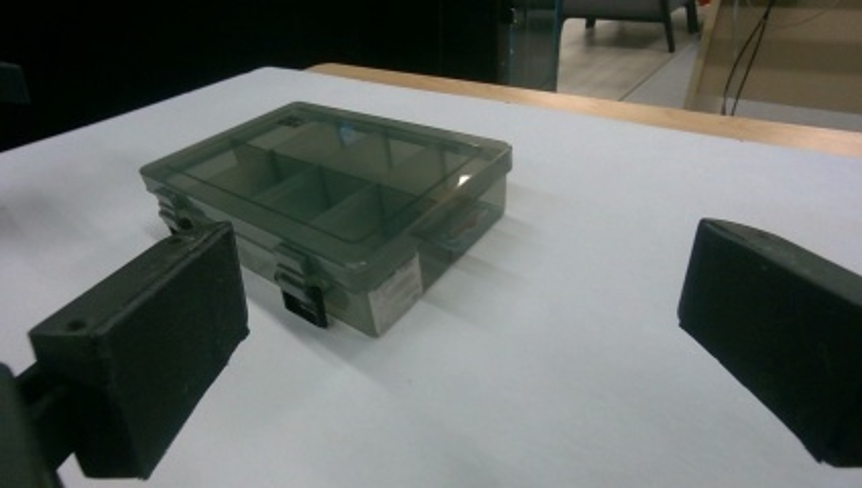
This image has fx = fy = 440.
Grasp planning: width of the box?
about 21.0 centimeters
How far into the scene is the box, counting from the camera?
about 25.0 centimeters
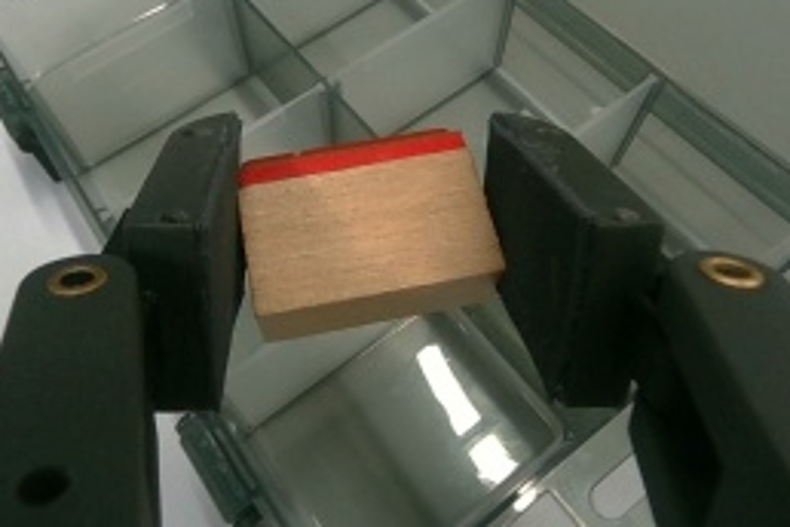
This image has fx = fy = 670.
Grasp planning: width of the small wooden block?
about 3.3 centimeters
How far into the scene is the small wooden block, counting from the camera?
about 8.8 centimeters
